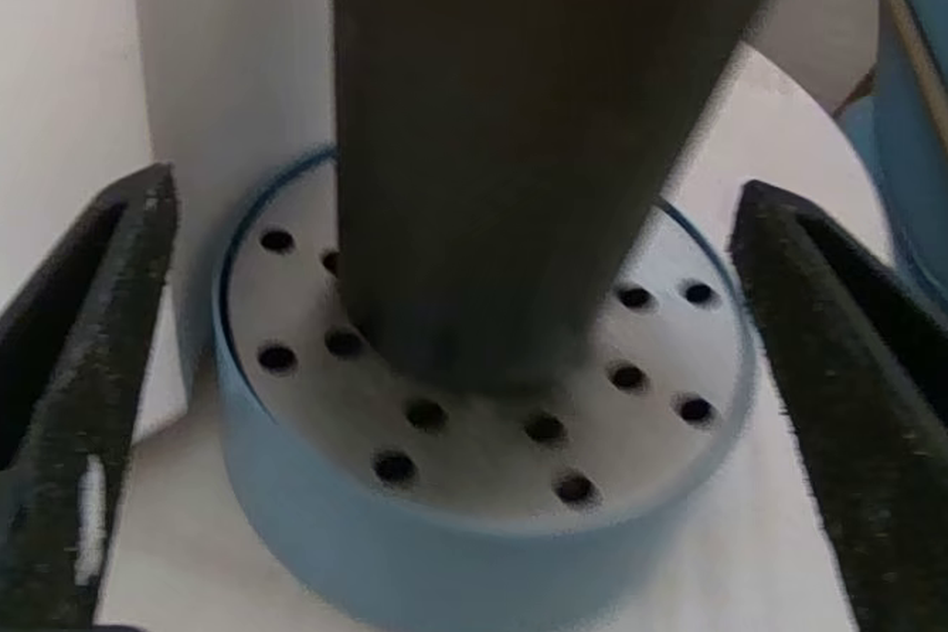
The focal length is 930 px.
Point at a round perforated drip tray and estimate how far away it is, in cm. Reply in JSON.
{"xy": [442, 563], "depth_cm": 18.2}
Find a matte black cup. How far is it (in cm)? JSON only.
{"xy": [540, 67], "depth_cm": 13.3}
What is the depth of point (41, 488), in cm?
8.3
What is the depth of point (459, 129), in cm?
14.6
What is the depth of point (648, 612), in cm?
21.4
